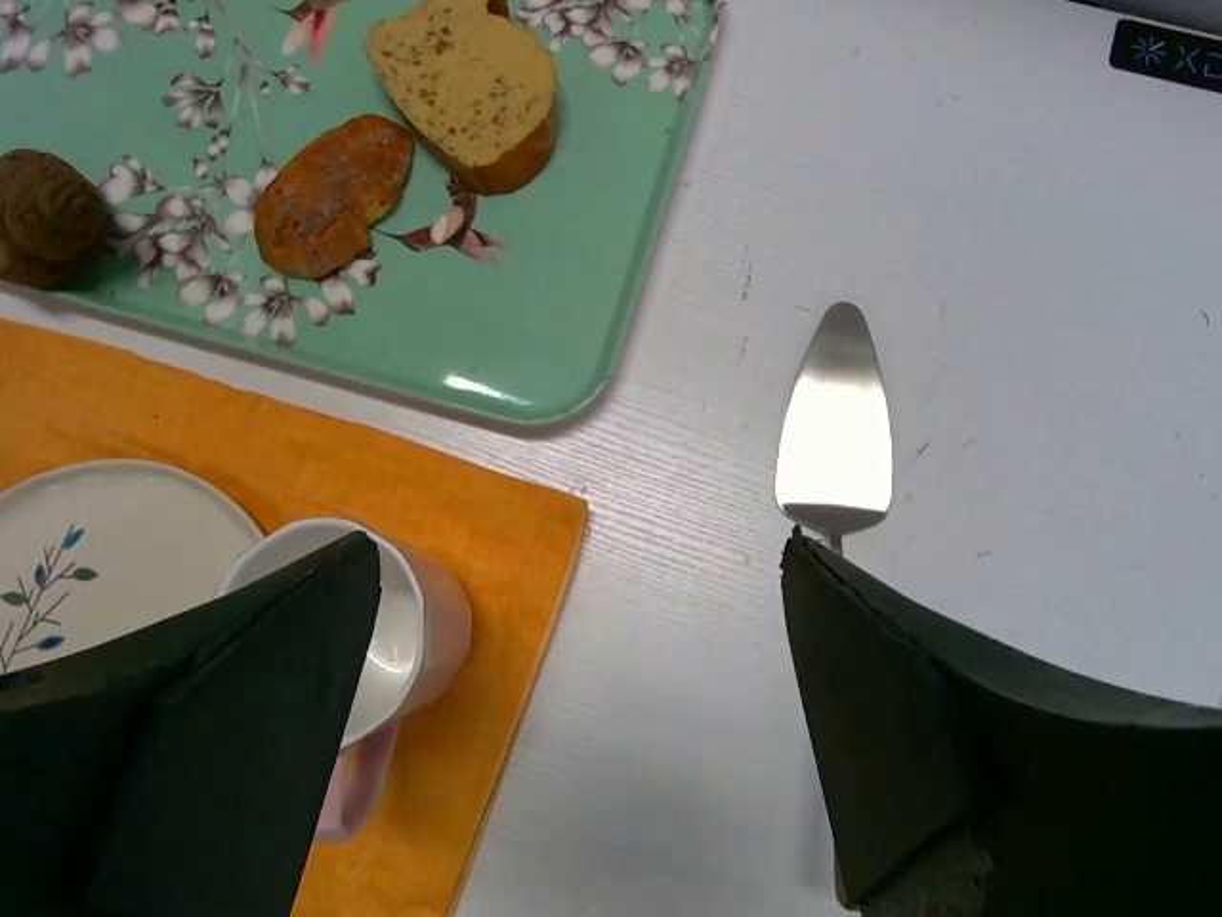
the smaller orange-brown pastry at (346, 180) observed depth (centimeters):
41.0
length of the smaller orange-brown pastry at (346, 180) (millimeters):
104
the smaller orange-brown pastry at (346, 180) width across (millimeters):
58
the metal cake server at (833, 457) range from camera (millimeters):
387
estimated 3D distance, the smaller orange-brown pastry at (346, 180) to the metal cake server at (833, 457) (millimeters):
304
